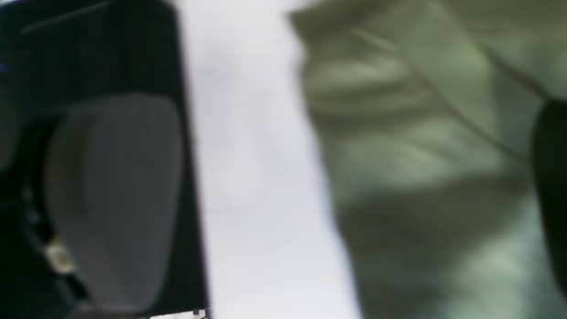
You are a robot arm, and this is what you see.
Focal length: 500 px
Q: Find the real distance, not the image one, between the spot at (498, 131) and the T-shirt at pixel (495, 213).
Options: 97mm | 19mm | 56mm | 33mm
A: 33mm
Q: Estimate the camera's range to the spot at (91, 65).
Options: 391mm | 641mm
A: 641mm
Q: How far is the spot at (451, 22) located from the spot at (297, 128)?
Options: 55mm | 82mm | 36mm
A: 82mm
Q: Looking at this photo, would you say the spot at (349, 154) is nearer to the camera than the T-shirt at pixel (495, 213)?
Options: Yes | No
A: No
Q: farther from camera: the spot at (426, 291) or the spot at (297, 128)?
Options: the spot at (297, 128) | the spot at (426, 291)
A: the spot at (297, 128)
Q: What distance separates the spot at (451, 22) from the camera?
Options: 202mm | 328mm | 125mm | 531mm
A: 202mm
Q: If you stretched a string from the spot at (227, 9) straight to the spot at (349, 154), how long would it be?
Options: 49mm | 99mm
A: 99mm
